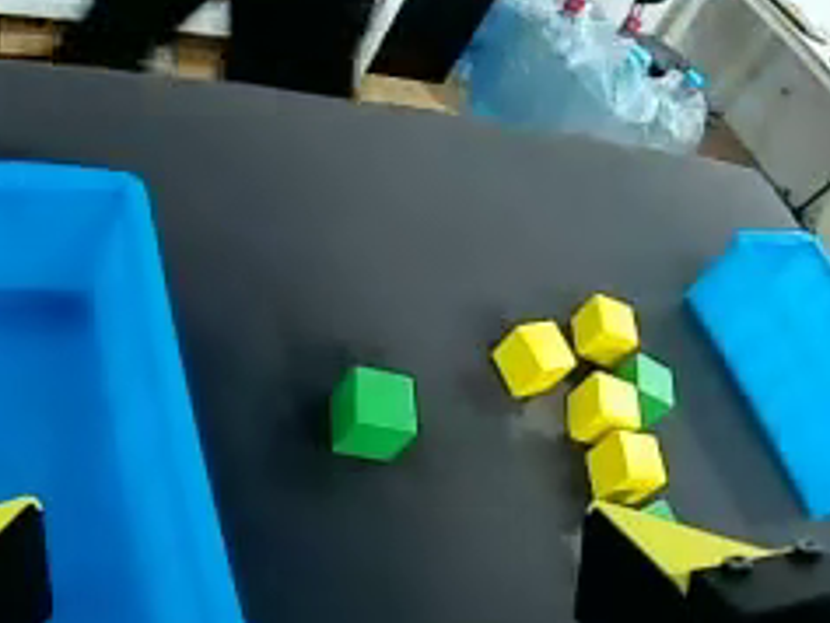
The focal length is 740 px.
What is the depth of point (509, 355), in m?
0.40
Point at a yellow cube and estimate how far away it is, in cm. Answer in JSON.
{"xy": [530, 358], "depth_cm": 38.7}
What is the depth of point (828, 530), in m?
0.43
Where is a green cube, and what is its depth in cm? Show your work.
Pixel: (372, 404)
Edge pixels: (374, 369), (374, 460)
Apparent size = 460 − 369 = 91 px
Actual size ≈ 4.2 cm
Depth = focal length × actual size ÷ apparent size = 740 × 4.2 ÷ 91 = 34.2 cm
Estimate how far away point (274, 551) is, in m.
0.28
